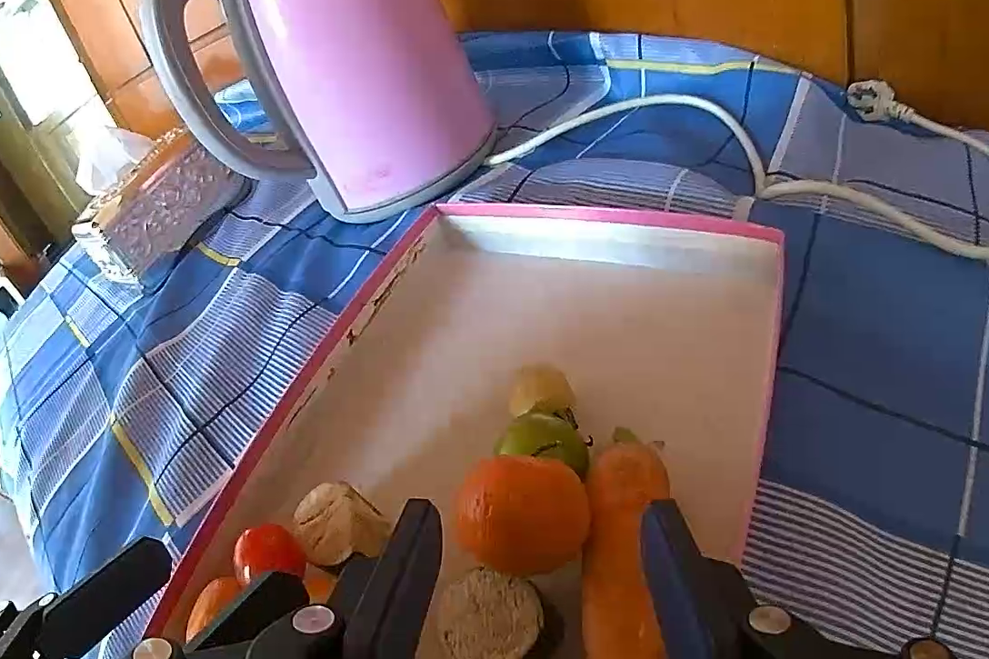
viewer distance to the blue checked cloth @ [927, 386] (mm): 195
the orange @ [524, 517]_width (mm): 38
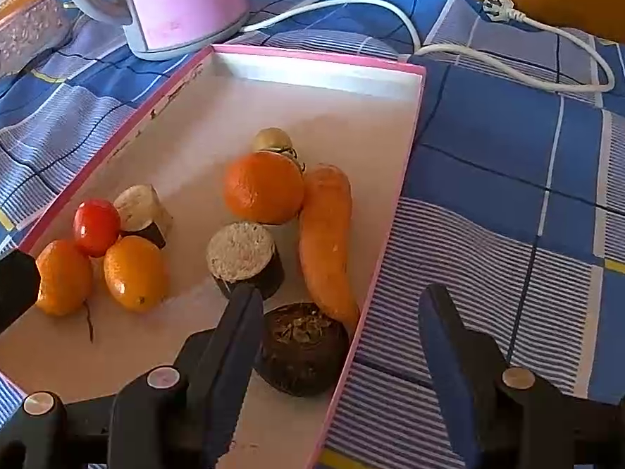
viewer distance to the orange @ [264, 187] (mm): 202
